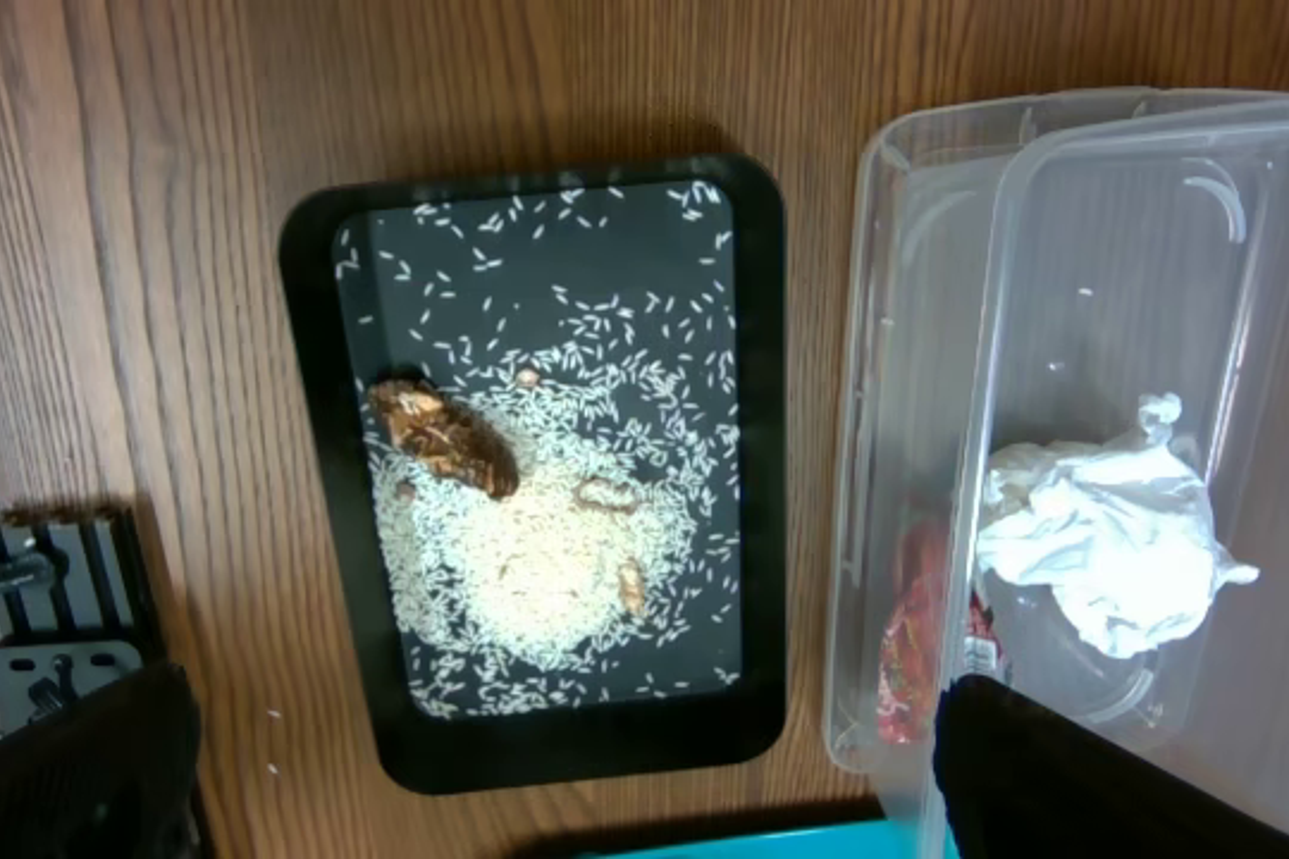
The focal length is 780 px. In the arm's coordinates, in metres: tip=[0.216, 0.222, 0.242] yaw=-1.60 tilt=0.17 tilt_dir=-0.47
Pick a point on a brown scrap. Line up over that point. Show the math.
Brown scrap: at (438, 430)
Spot straight below the gripper: (527, 337)
Offset right in the image ~ -0.038 m
Offset up in the image ~ -0.037 m
Image right, in the arm's axes = (cos(yaw), sin(yaw)) = (cos(-1.60), sin(-1.60)) = (-0.029, -1.000)
Image up, in the arm's axes = (-sin(yaw), cos(yaw)) = (1.000, -0.029)
Move = offset right * image right + offset up * image up = -0.038 * (-0.029, -1.000) + (-0.037) * (1.000, -0.029) = (-0.036, 0.039) m
New position = tip + move = (0.216, 0.222) + (-0.036, 0.039) = (0.180, 0.261) m
Distance to move = sqrt((-0.036)**2 + 0.039**2) = 0.053 m
Lined up before the move (within 0.02 m)? 0.053 >= 0.02, so no
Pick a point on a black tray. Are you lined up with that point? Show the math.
Black tray: at (619, 738)
Spot straight below the gripper: (527, 337)
Offset right in the image ~ 0.045 m
Offset up in the image ~ -0.203 m
Image right, in the arm's axes = (cos(yaw), sin(yaw)) = (cos(-1.60), sin(-1.60)) = (-0.029, -1.000)
Image up, in the arm's axes = (-sin(yaw), cos(yaw)) = (1.000, -0.029)
Move = offset right * image right + offset up * image up = 0.045 * (-0.029, -1.000) + (-0.203) * (1.000, -0.029) = (-0.204, -0.039) m
New position = tip + move = (0.216, 0.222) + (-0.204, -0.039) = (0.012, 0.183) m
Distance to move = sqrt((-0.204)**2 + (-0.039)**2) = 0.208 m
Lined up (within 0.02 m)? 0.208 >= 0.02, so no
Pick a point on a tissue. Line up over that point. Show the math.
Tissue: at (1096, 511)
Spot straight below the gripper: (527, 337)
Offset right in the image ~ 0.227 m
Offset up in the image ~ -0.060 m
Image right, in the arm's axes = (cos(yaw), sin(yaw)) = (cos(-1.60), sin(-1.60)) = (-0.029, -1.000)
Image up, in the arm's axes = (-sin(yaw), cos(yaw)) = (1.000, -0.029)
Move = offset right * image right + offset up * image up = 0.227 * (-0.029, -1.000) + (-0.060) * (1.000, -0.029) = (-0.067, -0.225) m
New position = tip + move = (0.216, 0.222) + (-0.067, -0.225) = (0.149, -0.003) m
Distance to move = sqrt((-0.067)**2 + (-0.225)**2) = 0.235 m
Lined up before the move (within 0.02 m)? 0.235 >= 0.02, so no
